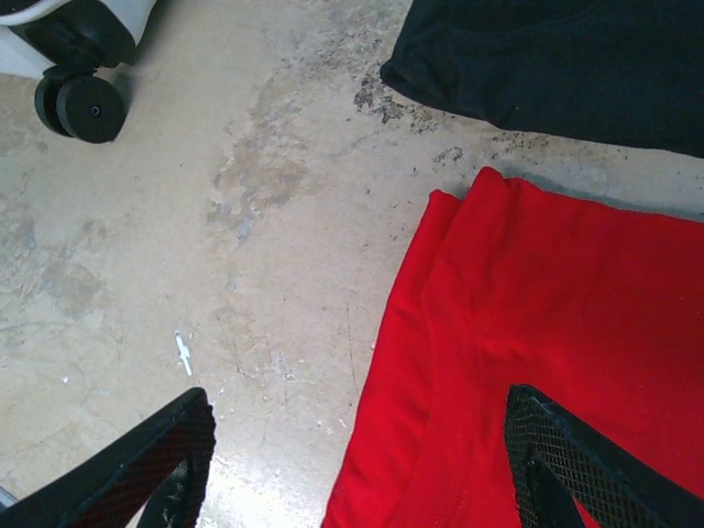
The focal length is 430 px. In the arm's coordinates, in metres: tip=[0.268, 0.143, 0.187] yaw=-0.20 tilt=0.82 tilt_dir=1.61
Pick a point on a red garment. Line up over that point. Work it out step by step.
Red garment: at (549, 307)
Going straight down, the gripper lands at: (433, 399)
Error right in the picture: about 0.069 m
Error up in the picture: about 0.050 m
Picture right, in the arm's axes = (cos(yaw), sin(yaw)) = (cos(-0.20), sin(-0.20)) = (0.980, -0.199)
Picture up, in the arm's axes = (-sin(yaw), cos(yaw)) = (0.199, 0.980)
Move = error right * picture right + error up * picture up = 0.069 * (0.980, -0.199) + 0.050 * (0.199, 0.980) = (0.078, 0.035) m
New position = tip + move = (0.268, 0.143) + (0.078, 0.035) = (0.346, 0.178) m
Length of the move = sqrt(0.078^2 + 0.035^2) = 0.085 m
Lined up before the move (within 0.02 m)? 0.085 >= 0.02, so no
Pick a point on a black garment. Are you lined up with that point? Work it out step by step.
Black garment: at (549, 56)
Going straight down, the gripper lands at: (433, 399)
Error right in the picture: about 0.091 m
Error up in the picture: about 0.215 m
Picture right, in the arm's axes = (cos(yaw), sin(yaw)) = (cos(-0.20), sin(-0.20)) = (0.980, -0.199)
Picture up, in the arm's axes = (-sin(yaw), cos(yaw)) = (0.199, 0.980)
Move = error right * picture right + error up * picture up = 0.091 * (0.980, -0.199) + 0.215 * (0.199, 0.980) = (0.132, 0.193) m
New position = tip + move = (0.268, 0.143) + (0.132, 0.193) = (0.400, 0.336) m
Length of the move = sqrt(0.132^2 + 0.193^2) = 0.234 m
Lined up (within 0.02 m)? 0.234 >= 0.02, so no
